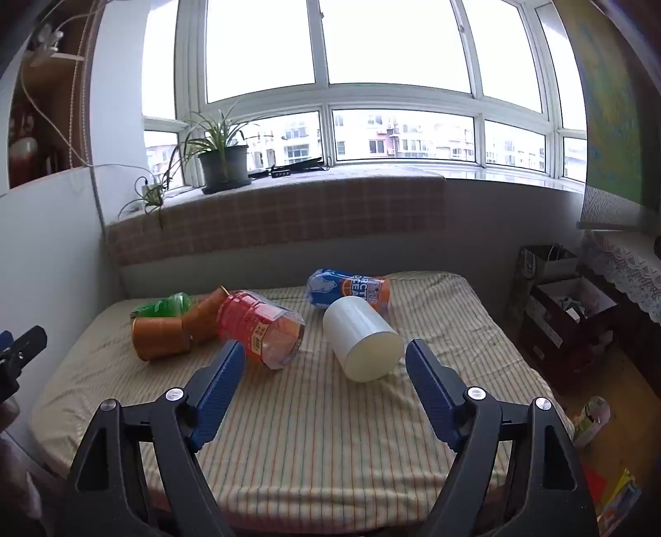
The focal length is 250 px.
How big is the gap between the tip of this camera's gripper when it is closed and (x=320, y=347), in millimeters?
222

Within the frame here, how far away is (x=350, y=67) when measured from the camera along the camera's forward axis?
983mm

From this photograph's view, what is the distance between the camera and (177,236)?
0.55 m

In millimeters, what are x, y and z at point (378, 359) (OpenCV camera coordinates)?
(58, 93, 266)

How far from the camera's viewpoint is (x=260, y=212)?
0.54m

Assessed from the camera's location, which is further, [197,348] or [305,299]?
[305,299]

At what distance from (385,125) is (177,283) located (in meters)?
1.20

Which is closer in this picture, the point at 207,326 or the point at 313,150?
the point at 207,326

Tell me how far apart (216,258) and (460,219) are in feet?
1.99

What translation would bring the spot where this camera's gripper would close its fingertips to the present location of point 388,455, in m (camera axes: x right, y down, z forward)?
(0.058, 0.132, 0.059)

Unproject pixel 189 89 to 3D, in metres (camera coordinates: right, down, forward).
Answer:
(-0.716, -0.975, 0.926)

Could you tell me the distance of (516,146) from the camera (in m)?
1.13

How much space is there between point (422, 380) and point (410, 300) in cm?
32.9

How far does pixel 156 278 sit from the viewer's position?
596 mm

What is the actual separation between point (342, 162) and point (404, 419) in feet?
3.97

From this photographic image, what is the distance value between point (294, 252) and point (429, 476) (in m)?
0.51

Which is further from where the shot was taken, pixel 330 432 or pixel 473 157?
pixel 473 157

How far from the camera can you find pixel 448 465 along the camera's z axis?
0.537 ft

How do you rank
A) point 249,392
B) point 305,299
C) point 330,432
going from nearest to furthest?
point 330,432 → point 249,392 → point 305,299

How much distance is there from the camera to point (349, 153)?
120.5 cm

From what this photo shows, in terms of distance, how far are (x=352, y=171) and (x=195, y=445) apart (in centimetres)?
69.5

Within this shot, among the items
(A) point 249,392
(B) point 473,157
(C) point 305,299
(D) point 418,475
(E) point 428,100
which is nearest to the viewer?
(D) point 418,475

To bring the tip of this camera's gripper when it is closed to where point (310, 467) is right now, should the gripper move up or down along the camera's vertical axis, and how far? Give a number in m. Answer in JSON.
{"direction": "down", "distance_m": 0.142}

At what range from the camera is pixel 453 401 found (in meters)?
0.07

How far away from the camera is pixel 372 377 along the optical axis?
0.904ft

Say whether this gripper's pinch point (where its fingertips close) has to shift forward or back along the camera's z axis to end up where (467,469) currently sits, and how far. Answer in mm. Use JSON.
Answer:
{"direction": "back", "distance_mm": 88}

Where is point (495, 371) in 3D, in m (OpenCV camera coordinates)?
(0.212, 0.121, 0.250)
